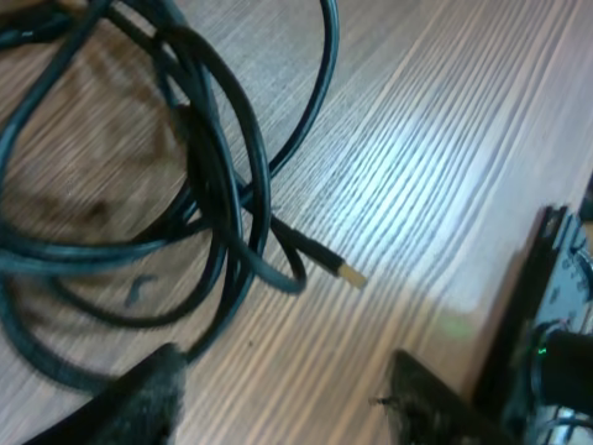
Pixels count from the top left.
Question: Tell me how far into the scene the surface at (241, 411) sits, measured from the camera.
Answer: 21.6 centimeters.

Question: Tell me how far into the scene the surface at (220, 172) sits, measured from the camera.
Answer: 13.5 centimeters.

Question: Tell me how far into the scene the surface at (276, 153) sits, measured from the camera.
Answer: 22.6 centimeters.

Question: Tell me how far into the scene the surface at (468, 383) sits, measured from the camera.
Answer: 33.0 centimeters.

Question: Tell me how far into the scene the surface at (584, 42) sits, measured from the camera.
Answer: 44.0 centimeters.

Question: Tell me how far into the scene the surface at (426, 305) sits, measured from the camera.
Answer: 29.9 centimeters.

